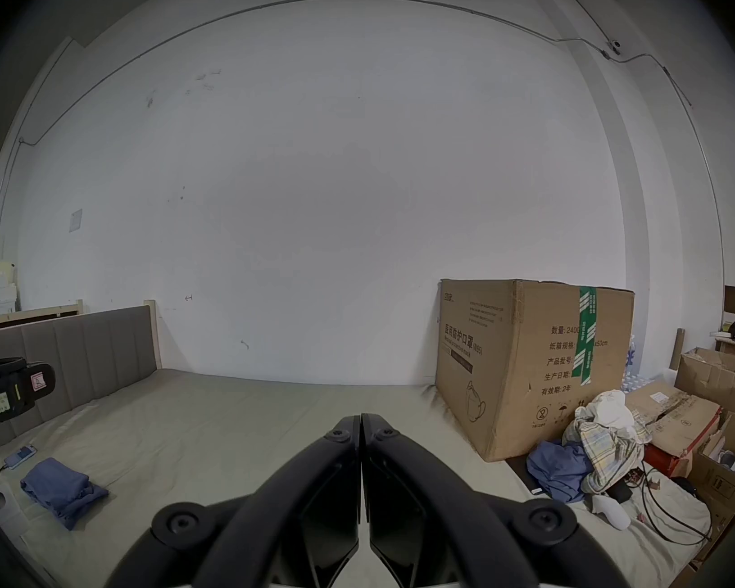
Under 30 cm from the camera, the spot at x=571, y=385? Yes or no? No.
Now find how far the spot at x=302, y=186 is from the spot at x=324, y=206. 15.0 cm.
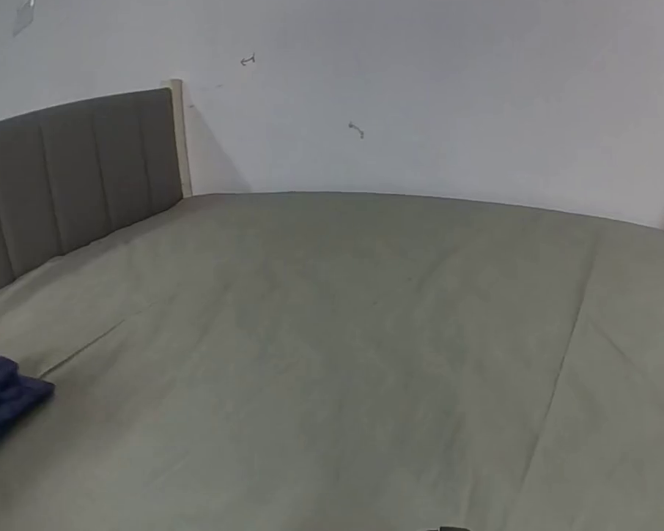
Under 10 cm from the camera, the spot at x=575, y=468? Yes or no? No.
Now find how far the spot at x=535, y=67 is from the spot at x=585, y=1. 21.4 cm.
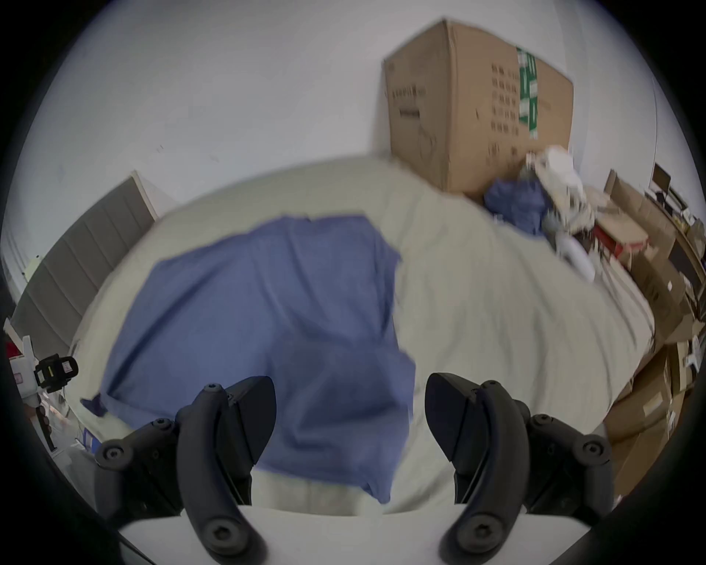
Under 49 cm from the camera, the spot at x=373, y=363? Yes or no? Yes.
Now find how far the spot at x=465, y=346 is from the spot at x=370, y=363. 12.0 cm.
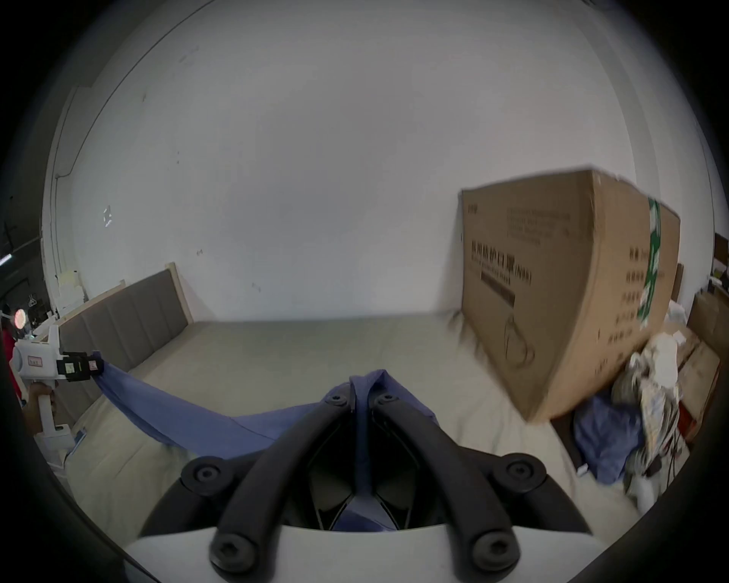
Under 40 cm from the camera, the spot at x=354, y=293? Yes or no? No.
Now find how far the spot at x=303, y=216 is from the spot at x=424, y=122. 60.6 cm.
